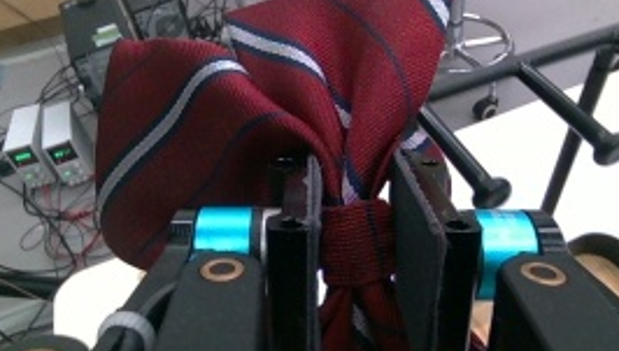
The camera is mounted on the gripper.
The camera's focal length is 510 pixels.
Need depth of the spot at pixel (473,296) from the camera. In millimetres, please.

78 mm

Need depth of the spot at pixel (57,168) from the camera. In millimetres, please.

1391 mm

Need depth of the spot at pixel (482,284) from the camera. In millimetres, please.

79 mm

